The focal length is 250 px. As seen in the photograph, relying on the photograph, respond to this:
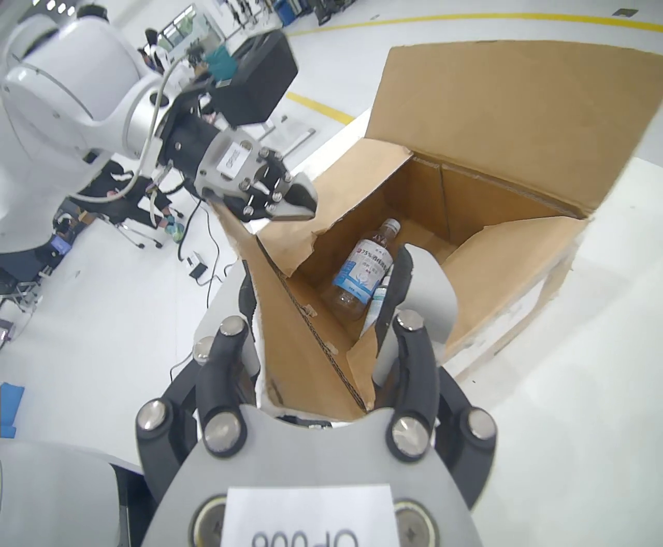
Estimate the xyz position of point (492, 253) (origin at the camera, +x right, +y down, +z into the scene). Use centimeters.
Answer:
(16.1, -0.8, 23.1)

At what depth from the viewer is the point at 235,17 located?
476.9 cm

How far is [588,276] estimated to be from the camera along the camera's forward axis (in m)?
0.284

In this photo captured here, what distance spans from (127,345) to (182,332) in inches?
23.99

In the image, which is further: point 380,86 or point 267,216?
point 380,86

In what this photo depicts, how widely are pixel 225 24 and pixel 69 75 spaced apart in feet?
22.979

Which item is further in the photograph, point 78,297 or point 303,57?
point 303,57

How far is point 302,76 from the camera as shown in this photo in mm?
3113

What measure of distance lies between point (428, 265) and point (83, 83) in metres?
0.289

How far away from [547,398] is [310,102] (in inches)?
117.06

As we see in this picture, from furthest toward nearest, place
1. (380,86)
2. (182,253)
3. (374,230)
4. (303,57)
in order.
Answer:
(303,57) → (182,253) → (374,230) → (380,86)

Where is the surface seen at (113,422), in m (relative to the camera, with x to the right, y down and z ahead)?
(-1.354, 1.042, 1.468)

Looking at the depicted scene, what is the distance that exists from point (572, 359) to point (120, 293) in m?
2.962

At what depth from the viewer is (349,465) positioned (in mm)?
50

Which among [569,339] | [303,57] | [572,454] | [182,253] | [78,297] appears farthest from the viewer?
[303,57]

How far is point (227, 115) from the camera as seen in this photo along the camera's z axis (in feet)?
0.562

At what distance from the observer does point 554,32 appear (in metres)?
1.417

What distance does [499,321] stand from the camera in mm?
197

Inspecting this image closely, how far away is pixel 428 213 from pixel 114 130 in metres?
0.395

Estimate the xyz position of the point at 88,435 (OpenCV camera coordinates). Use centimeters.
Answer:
(-159.6, 118.7, 150.5)

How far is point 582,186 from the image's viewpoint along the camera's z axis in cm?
17.4

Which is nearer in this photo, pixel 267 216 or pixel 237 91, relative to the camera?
pixel 237 91

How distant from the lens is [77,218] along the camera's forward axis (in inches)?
152.45
